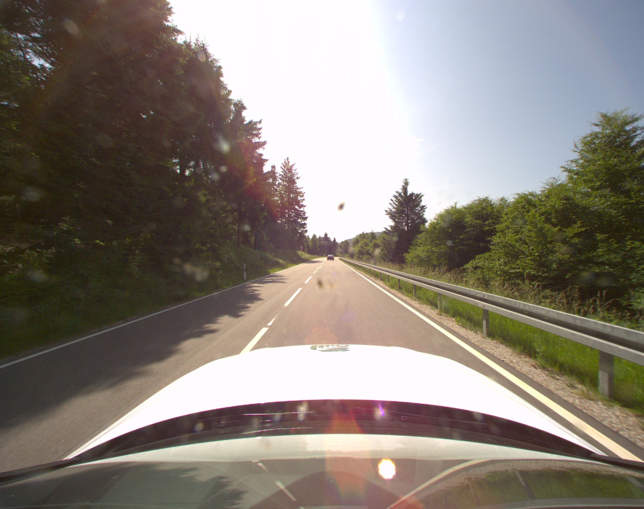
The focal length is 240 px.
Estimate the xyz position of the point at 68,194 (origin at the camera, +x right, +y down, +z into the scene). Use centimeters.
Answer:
(-817, -182, 762)

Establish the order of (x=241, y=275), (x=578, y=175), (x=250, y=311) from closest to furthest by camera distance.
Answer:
(x=250, y=311) < (x=578, y=175) < (x=241, y=275)

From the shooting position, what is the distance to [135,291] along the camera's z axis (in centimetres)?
888

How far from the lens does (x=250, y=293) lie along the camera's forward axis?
31.8 ft

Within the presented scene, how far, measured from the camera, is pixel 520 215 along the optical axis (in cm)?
1227

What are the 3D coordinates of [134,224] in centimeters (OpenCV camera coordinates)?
(-780, -113, 978)

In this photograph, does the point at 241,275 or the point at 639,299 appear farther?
the point at 241,275

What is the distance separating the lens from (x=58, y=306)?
6372 mm

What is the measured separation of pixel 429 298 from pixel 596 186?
9543 millimetres

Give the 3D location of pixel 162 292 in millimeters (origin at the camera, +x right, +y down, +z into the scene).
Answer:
(-5720, 1362, 8397)

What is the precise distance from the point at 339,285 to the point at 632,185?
12.0m

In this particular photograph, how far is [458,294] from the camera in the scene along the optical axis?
546cm

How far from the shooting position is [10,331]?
5.27 m

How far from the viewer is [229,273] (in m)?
14.6

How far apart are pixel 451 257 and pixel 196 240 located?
18.4m

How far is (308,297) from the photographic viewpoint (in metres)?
8.56

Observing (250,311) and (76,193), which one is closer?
(250,311)

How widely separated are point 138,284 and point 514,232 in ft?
59.8

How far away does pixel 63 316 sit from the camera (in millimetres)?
5764

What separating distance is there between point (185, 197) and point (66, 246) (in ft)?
18.6

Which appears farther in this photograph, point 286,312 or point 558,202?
point 558,202

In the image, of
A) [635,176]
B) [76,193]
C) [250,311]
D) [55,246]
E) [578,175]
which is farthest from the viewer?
[578,175]

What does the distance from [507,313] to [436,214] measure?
61.0 ft
